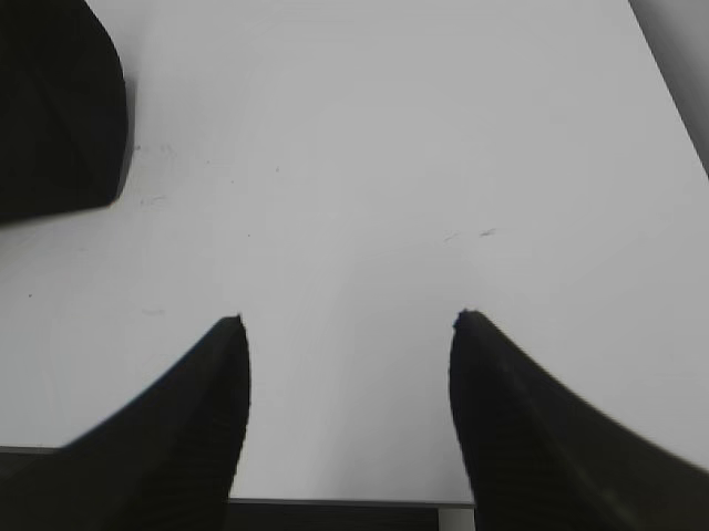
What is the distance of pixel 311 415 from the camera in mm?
322

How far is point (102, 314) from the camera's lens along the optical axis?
14.19 inches

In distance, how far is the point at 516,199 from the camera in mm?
407

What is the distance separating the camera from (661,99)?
464 mm

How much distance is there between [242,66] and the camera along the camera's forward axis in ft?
1.625

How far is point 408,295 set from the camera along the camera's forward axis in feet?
1.194

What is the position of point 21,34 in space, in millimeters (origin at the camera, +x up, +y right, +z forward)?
(125, -199, 324)

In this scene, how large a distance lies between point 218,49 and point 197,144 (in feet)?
0.393

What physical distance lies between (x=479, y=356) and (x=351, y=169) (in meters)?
0.337

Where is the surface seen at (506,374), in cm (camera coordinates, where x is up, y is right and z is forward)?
(-2.2, 2.5, 9.1)

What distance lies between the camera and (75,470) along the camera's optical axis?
6.6 centimetres

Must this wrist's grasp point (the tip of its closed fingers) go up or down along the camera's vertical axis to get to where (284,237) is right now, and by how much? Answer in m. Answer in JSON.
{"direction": "up", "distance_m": 0.031}

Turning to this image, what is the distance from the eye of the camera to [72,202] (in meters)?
0.398

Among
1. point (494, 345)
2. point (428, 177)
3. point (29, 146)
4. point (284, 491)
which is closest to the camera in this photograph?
point (494, 345)

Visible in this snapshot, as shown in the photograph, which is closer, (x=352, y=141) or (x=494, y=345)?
(x=494, y=345)

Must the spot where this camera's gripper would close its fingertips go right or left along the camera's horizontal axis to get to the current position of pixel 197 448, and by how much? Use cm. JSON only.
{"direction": "left", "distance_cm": 2.3}

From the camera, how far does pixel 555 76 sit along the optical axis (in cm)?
48.0

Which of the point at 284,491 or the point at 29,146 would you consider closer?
the point at 284,491

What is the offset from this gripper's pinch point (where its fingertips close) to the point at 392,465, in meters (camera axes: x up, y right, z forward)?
(-0.098, 0.021, 0.186)

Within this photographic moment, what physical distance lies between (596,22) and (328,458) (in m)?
0.464

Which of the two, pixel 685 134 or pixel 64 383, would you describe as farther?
pixel 685 134

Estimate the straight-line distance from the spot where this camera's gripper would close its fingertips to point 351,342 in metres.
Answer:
0.228

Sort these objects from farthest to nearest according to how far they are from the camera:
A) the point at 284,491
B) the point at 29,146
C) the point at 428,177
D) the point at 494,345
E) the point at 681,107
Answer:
the point at 681,107 > the point at 428,177 > the point at 29,146 > the point at 284,491 > the point at 494,345

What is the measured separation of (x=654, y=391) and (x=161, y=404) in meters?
0.327

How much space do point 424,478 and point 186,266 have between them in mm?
209

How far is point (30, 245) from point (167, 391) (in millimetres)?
368

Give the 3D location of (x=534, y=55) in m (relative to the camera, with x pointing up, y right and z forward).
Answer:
(0.172, 0.161, 0.496)
